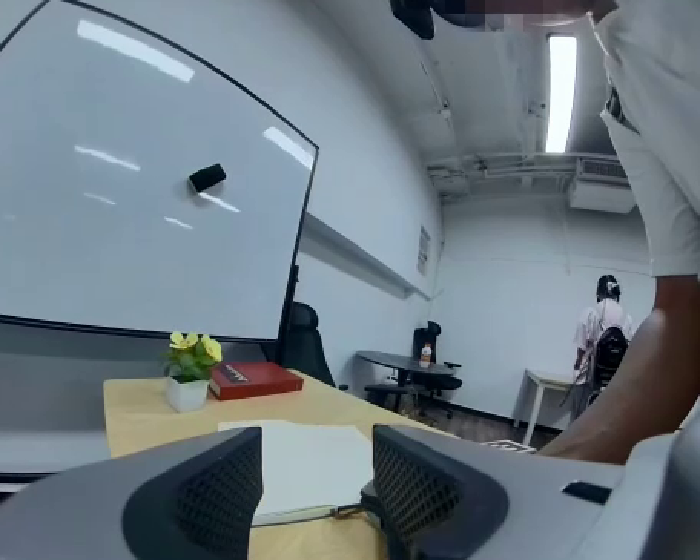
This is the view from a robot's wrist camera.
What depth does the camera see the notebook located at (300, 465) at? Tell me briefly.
0.27 m, roughly.
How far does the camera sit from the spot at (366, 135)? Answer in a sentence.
I'd say 1.72 m.
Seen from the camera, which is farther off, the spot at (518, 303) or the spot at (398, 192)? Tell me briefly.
The spot at (518, 303), by depth.
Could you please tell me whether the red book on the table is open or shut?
The red book is shut.
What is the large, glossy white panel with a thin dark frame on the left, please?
A whiteboard
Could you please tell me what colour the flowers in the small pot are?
Yellow
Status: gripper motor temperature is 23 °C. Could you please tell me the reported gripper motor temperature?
The gripper motor temperature is 23 °C.
